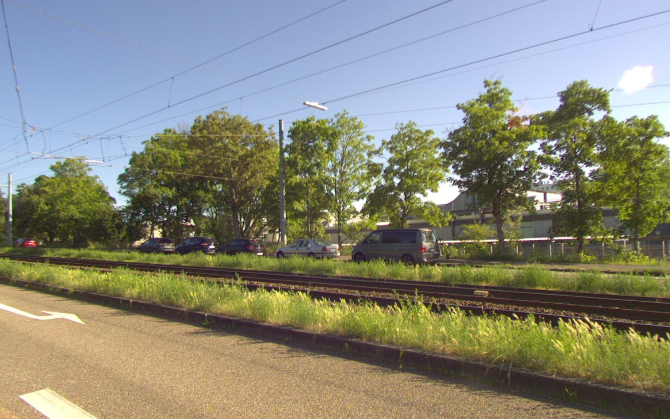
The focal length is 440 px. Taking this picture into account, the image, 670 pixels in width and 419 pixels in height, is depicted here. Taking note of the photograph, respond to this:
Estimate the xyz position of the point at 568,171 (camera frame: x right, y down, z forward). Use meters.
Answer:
(12.86, -1.99, 25.09)

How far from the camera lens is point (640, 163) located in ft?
79.0

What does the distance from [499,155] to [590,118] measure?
5.31 metres

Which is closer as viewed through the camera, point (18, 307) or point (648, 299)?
point (18, 307)

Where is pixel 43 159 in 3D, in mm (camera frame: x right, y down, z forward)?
(-16015, -2634, 23569)

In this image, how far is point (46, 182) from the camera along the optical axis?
59935 mm

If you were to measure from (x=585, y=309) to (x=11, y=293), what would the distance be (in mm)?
14073

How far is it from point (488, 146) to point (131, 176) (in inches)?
1361

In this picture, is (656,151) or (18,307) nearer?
(18,307)

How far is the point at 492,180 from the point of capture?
1046 inches

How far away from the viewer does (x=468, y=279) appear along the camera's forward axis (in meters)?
13.0

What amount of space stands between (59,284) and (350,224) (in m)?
28.4

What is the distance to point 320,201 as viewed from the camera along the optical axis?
4032 centimetres

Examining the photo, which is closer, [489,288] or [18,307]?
[18,307]

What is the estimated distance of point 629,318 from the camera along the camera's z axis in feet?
25.7

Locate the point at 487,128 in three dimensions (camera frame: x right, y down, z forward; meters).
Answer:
(8.54, -4.40, 25.51)

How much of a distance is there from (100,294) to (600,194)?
2591 cm

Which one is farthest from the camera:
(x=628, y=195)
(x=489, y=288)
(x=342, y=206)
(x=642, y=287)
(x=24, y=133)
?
(x=342, y=206)

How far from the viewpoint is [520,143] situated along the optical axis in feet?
74.2

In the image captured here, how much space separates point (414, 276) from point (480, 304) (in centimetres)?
513

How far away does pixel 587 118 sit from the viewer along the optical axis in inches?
1029

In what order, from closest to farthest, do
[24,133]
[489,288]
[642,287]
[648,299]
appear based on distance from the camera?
[648,299] → [642,287] → [489,288] → [24,133]

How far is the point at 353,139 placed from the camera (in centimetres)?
4177
